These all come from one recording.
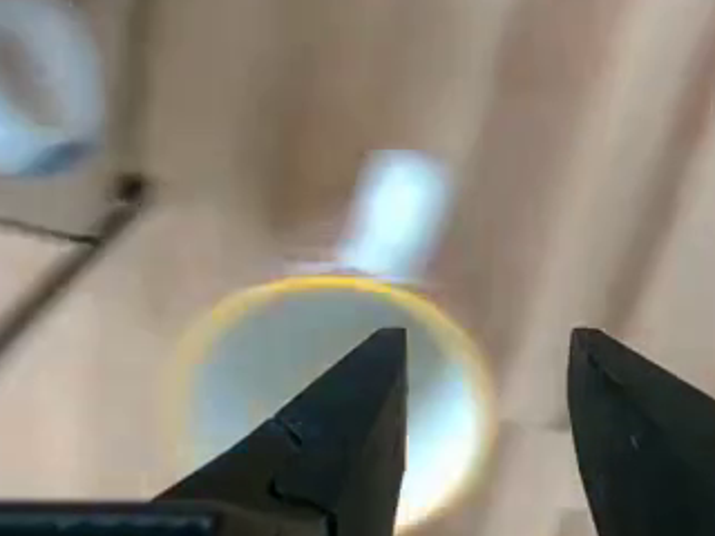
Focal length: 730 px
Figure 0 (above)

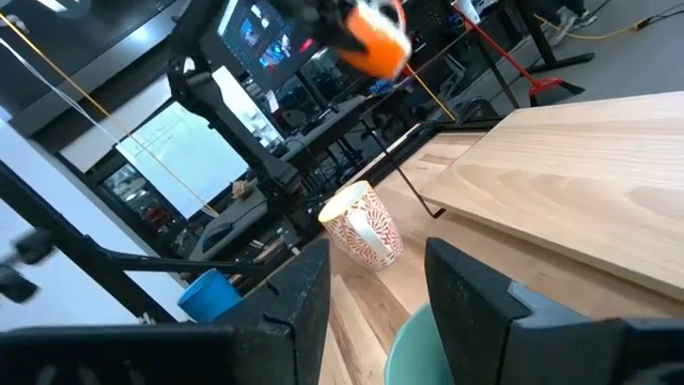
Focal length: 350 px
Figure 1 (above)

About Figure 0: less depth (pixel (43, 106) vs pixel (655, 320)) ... Pixel (43, 106)
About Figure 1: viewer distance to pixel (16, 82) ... 2.938 m
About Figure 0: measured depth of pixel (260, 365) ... 0.193 m
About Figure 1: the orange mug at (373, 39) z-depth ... 0.534 m
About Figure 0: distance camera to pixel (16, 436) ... 0.340 m
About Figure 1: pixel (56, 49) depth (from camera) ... 2.981 m
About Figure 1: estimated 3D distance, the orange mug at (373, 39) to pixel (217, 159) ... 3.135 m
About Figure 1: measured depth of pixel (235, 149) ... 0.694 m
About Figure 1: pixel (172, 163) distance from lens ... 3.290 m
